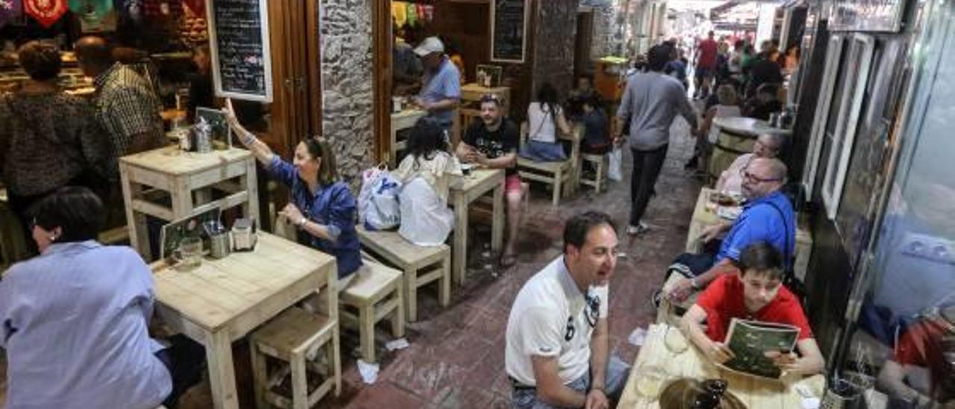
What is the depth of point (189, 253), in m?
3.020
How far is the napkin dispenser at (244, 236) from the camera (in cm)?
319.9
